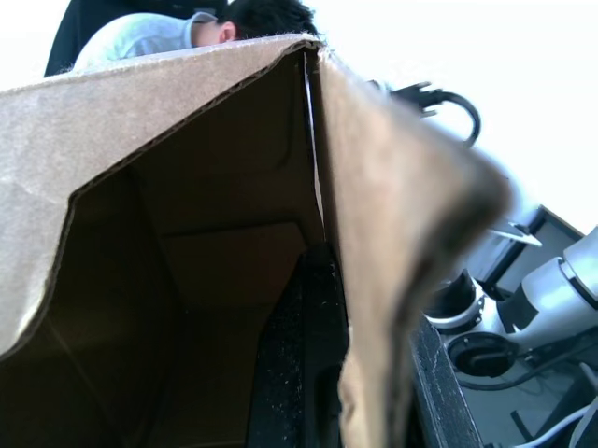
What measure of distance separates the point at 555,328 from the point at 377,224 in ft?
1.144

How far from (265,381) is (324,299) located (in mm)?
18

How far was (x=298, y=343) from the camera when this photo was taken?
6.5 cm

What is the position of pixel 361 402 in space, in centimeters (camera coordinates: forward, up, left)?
(6.0, -2.9, -1.0)

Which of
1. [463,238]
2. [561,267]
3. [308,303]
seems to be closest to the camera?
[463,238]

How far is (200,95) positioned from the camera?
2.22 inches

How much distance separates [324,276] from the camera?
0.076 meters

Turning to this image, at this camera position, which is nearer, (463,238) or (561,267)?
(463,238)

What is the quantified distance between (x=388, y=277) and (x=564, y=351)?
37.7cm

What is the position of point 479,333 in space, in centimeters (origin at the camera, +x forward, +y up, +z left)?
(33.5, -10.3, -16.5)

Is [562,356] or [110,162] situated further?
[562,356]

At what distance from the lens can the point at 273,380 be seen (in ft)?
0.203

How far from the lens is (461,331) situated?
13.24 inches

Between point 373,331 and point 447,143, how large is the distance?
3.1 centimetres

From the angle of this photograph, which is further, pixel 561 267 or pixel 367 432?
pixel 561 267

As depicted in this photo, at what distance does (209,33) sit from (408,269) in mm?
995

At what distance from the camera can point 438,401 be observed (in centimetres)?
6.0

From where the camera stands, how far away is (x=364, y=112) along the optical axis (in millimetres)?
66

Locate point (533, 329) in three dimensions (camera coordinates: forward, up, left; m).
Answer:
(0.328, -0.097, -0.210)

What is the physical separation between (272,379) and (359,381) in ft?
0.048

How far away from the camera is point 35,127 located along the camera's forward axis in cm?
5.6

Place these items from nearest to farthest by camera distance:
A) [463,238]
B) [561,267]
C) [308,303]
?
[463,238] → [308,303] → [561,267]

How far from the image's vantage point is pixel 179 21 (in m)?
0.873
